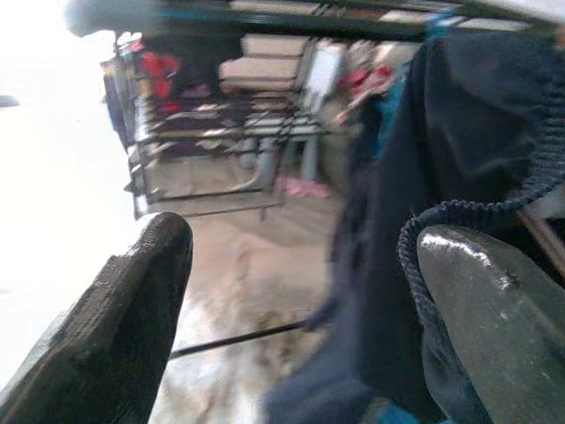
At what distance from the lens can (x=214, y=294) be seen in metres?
1.06

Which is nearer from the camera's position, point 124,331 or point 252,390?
point 124,331

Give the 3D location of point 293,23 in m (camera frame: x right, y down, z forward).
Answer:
(0.008, -0.140, 0.261)

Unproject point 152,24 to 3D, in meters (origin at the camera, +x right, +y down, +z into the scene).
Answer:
(-0.083, -0.120, 0.224)

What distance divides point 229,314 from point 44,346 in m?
1.00

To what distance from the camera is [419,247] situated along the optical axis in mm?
102

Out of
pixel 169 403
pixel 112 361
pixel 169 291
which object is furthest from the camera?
pixel 169 403

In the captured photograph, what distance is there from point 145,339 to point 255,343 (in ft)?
3.05

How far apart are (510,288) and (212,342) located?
95.1cm

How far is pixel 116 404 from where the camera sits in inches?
2.44

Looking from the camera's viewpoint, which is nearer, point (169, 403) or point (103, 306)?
point (103, 306)

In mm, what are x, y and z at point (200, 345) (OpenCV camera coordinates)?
(-212, 346, 914)

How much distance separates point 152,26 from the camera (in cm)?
22.5

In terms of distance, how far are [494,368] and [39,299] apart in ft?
3.99

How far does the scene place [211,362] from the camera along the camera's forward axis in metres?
0.90

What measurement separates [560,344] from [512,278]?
14 millimetres

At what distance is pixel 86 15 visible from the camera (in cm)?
20.9

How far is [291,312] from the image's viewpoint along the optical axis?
1025 mm

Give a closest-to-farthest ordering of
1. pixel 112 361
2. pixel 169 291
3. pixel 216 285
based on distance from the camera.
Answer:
pixel 112 361, pixel 169 291, pixel 216 285

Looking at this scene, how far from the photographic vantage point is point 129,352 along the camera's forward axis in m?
0.06

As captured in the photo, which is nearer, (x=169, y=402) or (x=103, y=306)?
(x=103, y=306)

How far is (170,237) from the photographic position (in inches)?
3.27

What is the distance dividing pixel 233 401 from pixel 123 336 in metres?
0.88
